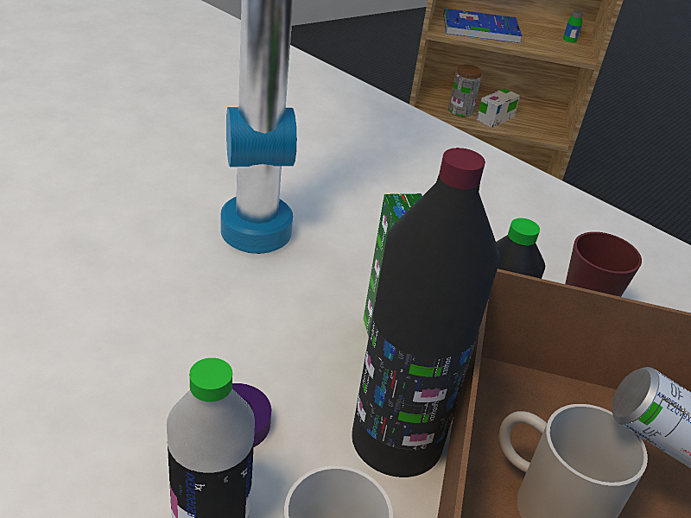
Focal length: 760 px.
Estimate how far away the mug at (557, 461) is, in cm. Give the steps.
Physical size: about 12.0 cm
Edge pixels: (510, 461), (646, 461)
Size in pixels = 646 - 510 = 136 px
Depth = focal length * physical size / size in pixels = 760 * 12.0 / 136 = 67.1 cm
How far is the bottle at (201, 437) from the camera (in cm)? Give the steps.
Physical size: about 6.1 cm
Edge pixels: (167, 437), (253, 437)
Size in pixels = 253 - 167 = 86 px
Depth = focal length * physical size / size in pixels = 760 * 6.1 / 86 = 53.9 cm
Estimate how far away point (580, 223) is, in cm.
105.5
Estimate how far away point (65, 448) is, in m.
0.676
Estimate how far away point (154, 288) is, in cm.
85.4
